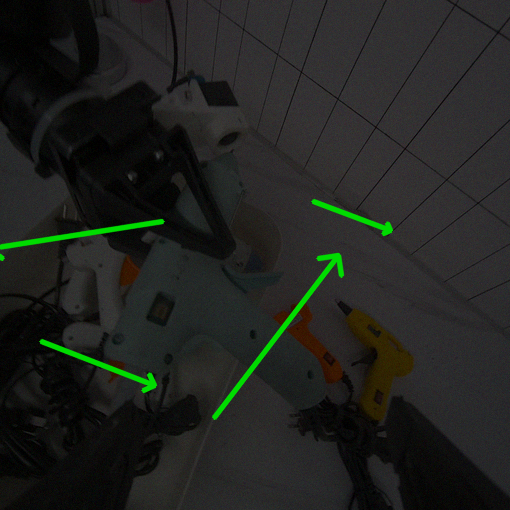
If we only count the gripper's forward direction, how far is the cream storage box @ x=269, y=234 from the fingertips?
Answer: Around 32 cm forward.
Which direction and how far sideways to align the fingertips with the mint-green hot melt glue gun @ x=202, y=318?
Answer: Roughly 5 cm left for the mint-green hot melt glue gun @ x=202, y=318.
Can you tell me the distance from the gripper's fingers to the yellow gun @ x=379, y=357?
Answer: That's about 35 cm.
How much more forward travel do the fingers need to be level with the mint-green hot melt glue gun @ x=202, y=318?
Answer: About 9 cm, forward only.
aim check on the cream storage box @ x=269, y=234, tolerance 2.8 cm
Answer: No.
